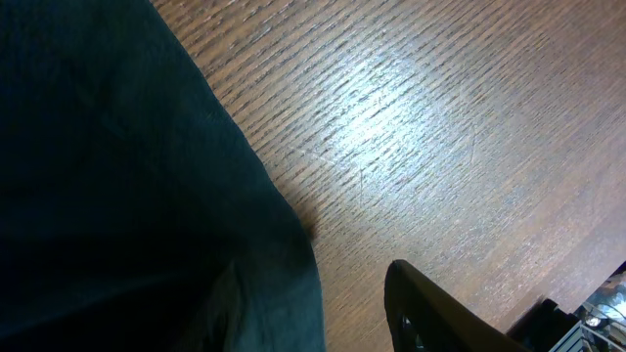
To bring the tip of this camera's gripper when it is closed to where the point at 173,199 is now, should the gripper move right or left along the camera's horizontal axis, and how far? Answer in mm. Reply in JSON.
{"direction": "left", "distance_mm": 35}

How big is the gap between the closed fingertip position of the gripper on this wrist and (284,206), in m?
0.026

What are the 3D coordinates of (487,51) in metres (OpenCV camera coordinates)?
(0.061, -0.042, 0.108)

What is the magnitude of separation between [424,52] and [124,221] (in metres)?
0.096

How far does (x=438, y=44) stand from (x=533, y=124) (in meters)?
0.069

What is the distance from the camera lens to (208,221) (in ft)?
0.285

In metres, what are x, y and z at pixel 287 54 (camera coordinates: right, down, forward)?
(-0.006, -0.030, 0.080)

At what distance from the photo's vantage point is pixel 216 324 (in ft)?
0.263

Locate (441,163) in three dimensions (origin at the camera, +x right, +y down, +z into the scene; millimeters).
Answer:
(50, -4, 119)

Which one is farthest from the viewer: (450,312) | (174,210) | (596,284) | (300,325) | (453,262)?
(596,284)

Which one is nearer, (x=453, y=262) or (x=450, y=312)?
(x=450, y=312)

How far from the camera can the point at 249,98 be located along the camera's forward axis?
0.262 ft

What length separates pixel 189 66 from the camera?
0.072 metres

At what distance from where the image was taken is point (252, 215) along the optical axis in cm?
9.2

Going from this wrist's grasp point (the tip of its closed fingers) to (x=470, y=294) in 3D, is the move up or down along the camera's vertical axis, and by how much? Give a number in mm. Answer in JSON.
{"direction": "down", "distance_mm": 29}

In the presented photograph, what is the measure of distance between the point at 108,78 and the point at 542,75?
0.149 metres

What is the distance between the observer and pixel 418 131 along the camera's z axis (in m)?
0.108

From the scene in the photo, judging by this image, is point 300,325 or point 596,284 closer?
point 300,325

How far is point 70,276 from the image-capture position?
0.252ft

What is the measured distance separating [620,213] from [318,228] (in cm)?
23.6

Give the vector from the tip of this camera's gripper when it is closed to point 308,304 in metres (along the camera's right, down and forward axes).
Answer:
(0.000, 0.012, 0.020)

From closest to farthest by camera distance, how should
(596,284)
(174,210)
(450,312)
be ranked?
1. (450,312)
2. (174,210)
3. (596,284)

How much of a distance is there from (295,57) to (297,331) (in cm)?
9.6

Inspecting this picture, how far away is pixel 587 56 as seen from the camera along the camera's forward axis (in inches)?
5.25

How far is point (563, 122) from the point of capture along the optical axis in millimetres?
144

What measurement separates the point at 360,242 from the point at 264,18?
8.0 cm

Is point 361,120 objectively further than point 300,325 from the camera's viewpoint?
No
